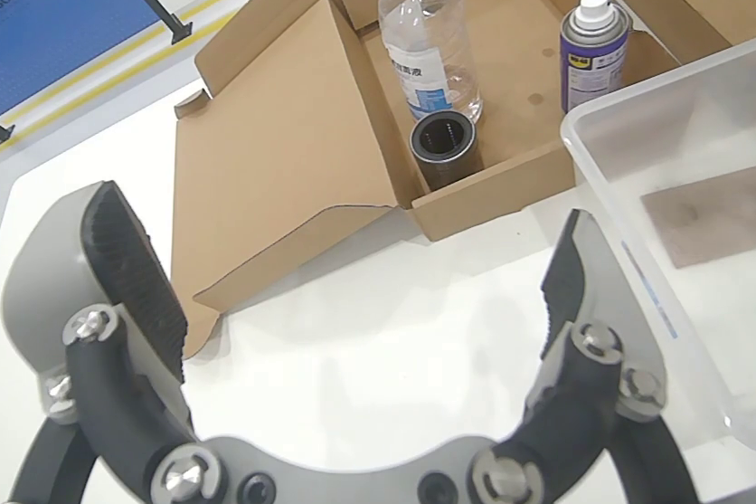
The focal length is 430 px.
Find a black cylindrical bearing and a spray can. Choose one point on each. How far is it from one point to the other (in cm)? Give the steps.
Black cylindrical bearing: pixel (448, 147), depth ≈ 34.7 cm
Spray can: pixel (591, 47), depth ≈ 29.2 cm
Difference in the image plane ≈ 10.7 cm
Depth difference = 34.7 − 29.2 = 5.5 cm
Straight-line distance = √(difference in the image plane² + depth difference²) = √(10.7² + 5.5²) = 12.0 cm
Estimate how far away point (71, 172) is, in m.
0.65
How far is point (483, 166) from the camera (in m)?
0.38
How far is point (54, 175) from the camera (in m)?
0.67
